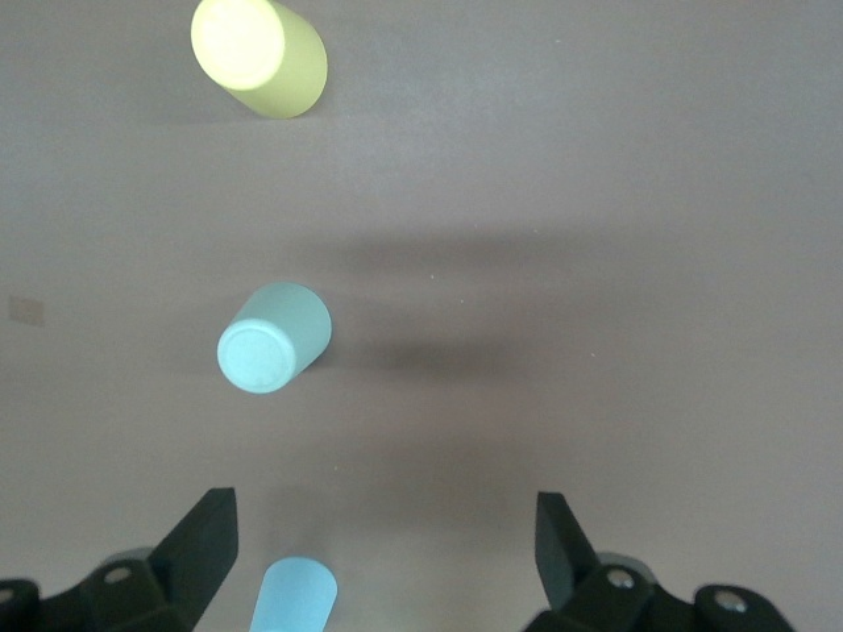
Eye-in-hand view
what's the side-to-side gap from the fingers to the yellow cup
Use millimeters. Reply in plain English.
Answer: Laterally, the yellow cup lies away from the gripper tips by 88 millimetres left.
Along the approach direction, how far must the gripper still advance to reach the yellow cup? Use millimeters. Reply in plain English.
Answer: In the gripper's forward direction, the gap from the tips to the yellow cup measures 163 millimetres.
